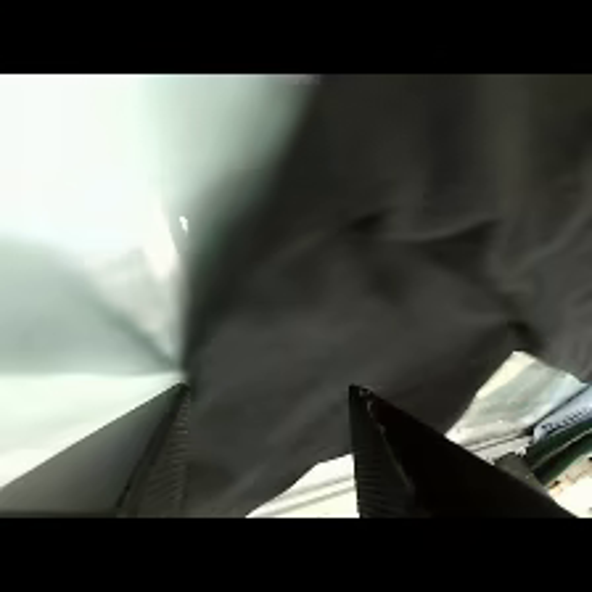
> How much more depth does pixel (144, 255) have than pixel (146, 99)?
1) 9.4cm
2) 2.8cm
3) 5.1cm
2)
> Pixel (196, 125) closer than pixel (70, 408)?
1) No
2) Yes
2)
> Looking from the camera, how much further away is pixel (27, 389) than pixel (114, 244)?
2.3cm
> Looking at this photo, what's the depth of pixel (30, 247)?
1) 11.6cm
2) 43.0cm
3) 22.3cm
1)
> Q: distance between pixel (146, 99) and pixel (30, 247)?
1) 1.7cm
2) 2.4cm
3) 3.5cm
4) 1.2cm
3)
